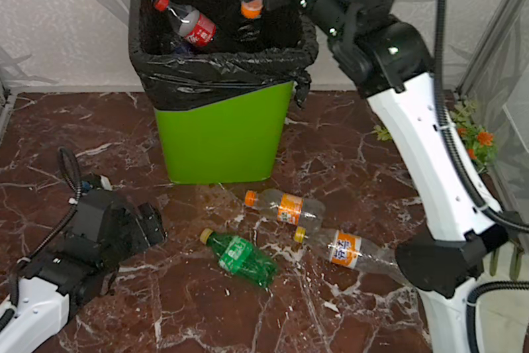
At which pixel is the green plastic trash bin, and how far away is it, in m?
(236, 139), 0.957 m
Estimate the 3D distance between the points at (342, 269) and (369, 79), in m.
0.498
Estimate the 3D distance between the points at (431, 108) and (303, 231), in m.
0.476
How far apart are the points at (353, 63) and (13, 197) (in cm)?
81.8
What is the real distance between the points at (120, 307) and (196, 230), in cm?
20.6
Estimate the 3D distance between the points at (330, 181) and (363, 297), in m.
0.263
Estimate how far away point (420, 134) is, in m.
0.522
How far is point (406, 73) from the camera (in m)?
0.523
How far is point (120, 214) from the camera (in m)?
0.668
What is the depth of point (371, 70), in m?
0.526
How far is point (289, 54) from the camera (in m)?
0.761
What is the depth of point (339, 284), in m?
0.915
